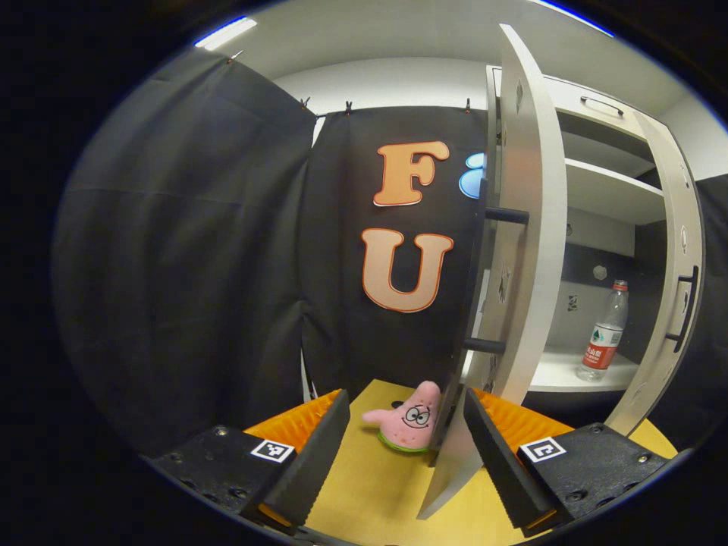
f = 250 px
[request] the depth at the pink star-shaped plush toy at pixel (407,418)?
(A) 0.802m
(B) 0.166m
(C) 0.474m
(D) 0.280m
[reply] C
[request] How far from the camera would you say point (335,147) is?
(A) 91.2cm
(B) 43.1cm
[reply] A
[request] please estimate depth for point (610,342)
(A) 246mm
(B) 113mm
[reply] A
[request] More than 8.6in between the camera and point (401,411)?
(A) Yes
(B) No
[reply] A
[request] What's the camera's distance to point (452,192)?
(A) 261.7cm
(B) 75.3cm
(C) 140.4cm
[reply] B
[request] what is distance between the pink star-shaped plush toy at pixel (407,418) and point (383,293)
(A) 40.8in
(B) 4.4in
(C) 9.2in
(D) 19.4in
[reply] D
